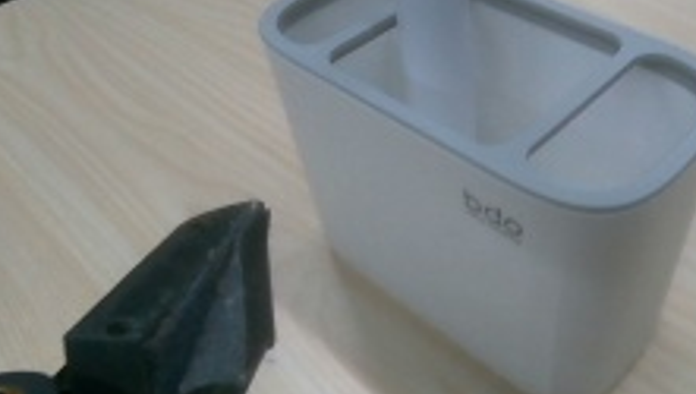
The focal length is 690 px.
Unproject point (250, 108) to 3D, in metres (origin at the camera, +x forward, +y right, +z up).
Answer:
(0.383, -0.051, 0.048)

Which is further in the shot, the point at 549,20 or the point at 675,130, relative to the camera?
the point at 549,20

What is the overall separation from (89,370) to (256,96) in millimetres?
331

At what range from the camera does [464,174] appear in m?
0.181

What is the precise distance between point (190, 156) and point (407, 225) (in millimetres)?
173

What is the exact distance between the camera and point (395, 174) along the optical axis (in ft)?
0.691

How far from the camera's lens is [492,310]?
0.718ft

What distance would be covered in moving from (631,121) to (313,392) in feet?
0.497

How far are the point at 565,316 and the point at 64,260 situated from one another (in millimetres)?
233

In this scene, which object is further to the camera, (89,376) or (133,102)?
(133,102)

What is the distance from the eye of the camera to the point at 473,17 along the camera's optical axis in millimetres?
246

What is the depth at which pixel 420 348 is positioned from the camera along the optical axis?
26.6cm

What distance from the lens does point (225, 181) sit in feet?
1.138

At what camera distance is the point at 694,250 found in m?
0.275

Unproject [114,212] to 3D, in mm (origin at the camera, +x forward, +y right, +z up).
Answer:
(344, -109, -7)

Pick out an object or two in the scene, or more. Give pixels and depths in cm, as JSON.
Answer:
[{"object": "holder", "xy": [521, 181], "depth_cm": 16.6}]

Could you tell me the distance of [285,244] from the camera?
0.314 m

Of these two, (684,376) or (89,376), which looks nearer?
(89,376)
